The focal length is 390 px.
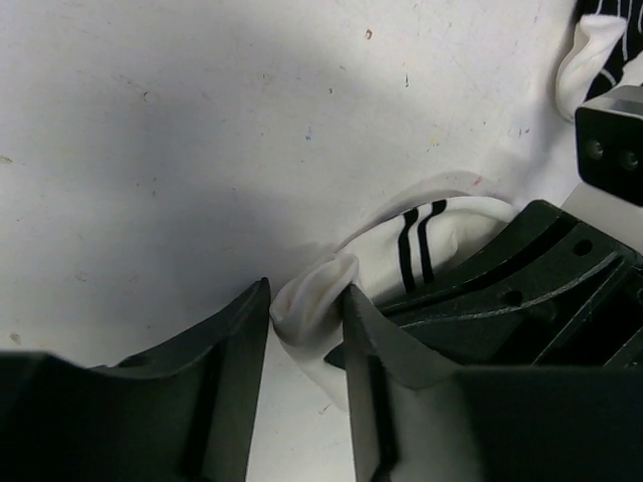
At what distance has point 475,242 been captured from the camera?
0.203m

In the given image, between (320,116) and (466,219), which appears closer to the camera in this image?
(320,116)

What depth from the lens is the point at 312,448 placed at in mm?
223

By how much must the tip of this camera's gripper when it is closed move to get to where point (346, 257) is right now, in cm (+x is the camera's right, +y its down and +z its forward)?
(1.6, -1.2, 1.0)

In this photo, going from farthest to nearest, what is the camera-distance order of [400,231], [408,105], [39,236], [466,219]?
1. [466,219]
2. [400,231]
3. [408,105]
4. [39,236]

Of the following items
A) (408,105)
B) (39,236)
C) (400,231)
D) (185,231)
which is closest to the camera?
(39,236)

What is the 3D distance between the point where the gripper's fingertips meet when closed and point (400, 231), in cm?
5.5

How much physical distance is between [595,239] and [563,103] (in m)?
0.092

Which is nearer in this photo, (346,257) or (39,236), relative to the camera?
(39,236)

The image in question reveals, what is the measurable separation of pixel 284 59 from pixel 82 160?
0.064m

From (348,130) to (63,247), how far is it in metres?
0.099

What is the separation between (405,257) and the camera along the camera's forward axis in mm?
185

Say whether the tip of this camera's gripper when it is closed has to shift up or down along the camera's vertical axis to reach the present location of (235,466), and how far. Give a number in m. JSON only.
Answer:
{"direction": "down", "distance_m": 0.037}

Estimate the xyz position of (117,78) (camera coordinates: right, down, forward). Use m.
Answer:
(-0.051, -0.041, 0.098)

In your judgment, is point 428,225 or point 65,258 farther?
point 428,225

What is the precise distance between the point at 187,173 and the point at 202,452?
0.078m

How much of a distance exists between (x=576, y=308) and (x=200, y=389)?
0.507ft

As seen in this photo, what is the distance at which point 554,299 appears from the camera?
0.529 ft

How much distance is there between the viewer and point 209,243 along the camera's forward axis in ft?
0.434

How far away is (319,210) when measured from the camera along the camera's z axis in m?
0.153

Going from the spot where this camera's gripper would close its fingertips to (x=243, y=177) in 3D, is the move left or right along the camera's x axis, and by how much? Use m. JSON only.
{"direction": "left", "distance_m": 0.019}

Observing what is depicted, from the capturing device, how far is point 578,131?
0.184m

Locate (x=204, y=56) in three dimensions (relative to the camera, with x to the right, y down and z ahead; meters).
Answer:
(-0.032, -0.051, 0.107)

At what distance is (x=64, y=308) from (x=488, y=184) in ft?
0.653

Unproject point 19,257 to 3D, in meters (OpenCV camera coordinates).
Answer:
(-0.079, 0.004, 0.102)

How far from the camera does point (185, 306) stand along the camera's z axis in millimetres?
137

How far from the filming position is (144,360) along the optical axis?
0.073 m
